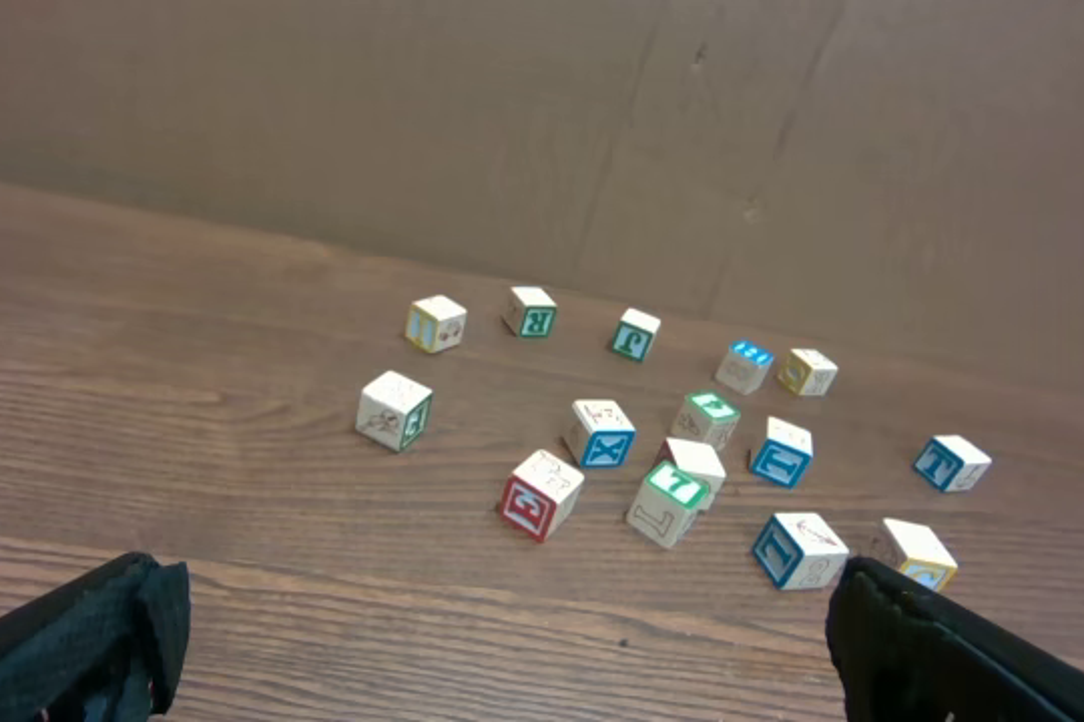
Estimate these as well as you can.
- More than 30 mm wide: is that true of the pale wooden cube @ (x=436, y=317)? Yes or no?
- yes
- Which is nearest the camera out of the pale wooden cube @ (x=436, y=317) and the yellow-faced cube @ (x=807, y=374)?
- Of the pale wooden cube @ (x=436, y=317) and the yellow-faced cube @ (x=807, y=374), the camera is closer to the pale wooden cube.
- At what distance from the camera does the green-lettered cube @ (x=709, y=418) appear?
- From where the picture was taken, the green-lettered cube @ (x=709, y=418) is about 429 mm away.
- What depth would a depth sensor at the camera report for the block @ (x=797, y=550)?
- By my estimate, the block @ (x=797, y=550) is 338 mm from the camera.
